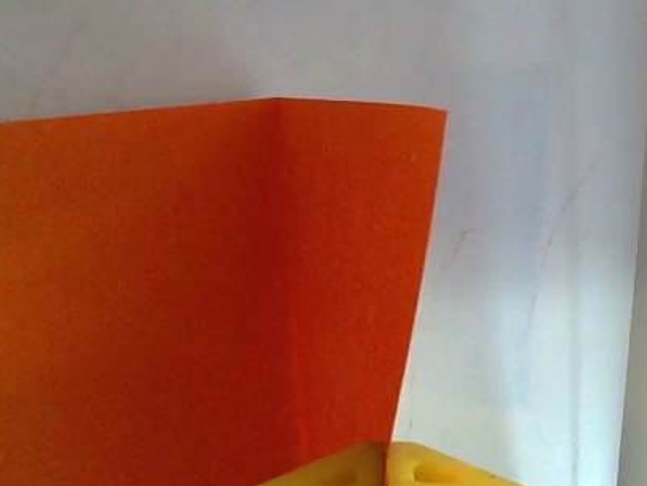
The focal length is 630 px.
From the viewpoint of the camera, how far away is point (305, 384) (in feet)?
0.506

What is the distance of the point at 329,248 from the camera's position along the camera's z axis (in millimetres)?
133

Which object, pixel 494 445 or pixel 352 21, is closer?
pixel 352 21

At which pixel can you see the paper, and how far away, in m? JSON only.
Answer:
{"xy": [103, 338], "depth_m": 0.119}

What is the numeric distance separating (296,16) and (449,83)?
0.090 m

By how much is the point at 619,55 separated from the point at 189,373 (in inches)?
17.84

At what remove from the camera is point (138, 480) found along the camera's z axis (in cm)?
12.8

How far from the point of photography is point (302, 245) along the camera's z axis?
142 mm

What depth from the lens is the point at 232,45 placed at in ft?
0.472

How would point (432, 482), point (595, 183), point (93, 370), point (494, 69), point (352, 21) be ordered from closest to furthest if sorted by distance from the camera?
point (432, 482) < point (93, 370) < point (352, 21) < point (494, 69) < point (595, 183)

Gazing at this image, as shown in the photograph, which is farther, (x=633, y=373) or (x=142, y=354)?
(x=633, y=373)

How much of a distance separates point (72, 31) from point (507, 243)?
0.226 metres

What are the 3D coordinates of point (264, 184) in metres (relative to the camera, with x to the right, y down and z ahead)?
(-0.013, -0.013, 0.144)

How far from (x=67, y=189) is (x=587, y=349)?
41.9 cm

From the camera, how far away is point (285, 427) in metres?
0.158

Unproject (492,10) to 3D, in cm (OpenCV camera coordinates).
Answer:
(7.2, -9.9, 26.1)

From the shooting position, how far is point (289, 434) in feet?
0.522

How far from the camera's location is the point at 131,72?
0.406ft
